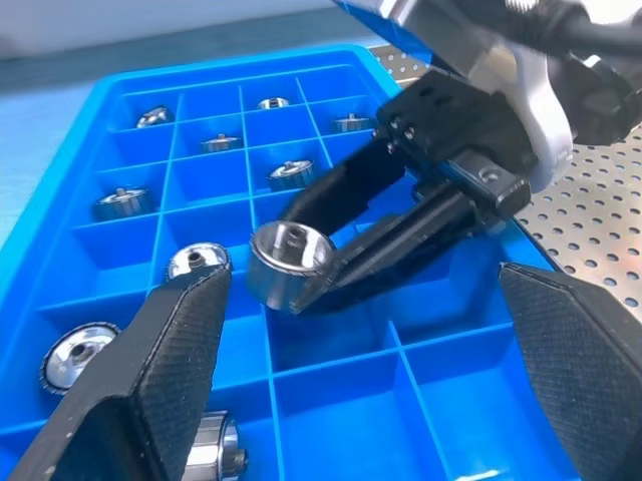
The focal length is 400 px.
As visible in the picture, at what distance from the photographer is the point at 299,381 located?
0.15m

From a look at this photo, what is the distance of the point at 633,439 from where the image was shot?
2.37 inches

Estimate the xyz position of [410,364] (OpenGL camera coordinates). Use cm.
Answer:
(3.7, -5.1, -16.2)

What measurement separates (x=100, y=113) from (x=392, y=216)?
0.895 feet

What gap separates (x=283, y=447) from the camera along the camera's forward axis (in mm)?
159

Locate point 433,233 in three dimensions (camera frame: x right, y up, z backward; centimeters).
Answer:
(3.9, 0.2, -13.4)

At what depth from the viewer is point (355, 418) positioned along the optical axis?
6.66 inches

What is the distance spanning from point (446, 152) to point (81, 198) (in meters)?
0.21

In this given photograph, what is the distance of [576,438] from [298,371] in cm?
9.8

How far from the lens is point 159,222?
0.715ft

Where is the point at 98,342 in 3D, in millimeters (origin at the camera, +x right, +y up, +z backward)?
(-100, -46, -175)

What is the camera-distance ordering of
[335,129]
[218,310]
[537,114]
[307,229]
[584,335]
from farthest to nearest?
[335,129] → [307,229] → [537,114] → [218,310] → [584,335]

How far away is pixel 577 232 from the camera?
0.845 feet

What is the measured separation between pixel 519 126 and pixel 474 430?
12.3 cm

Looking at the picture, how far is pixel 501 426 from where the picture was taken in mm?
163

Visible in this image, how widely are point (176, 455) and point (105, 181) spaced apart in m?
0.24

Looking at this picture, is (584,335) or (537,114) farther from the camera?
(537,114)

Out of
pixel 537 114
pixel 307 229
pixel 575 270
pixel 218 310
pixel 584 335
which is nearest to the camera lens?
pixel 584 335

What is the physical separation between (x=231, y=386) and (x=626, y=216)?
279mm

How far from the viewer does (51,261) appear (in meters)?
0.20

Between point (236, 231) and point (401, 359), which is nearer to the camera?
point (401, 359)

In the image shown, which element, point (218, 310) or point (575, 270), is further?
point (575, 270)

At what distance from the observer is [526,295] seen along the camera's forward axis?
9.2 cm
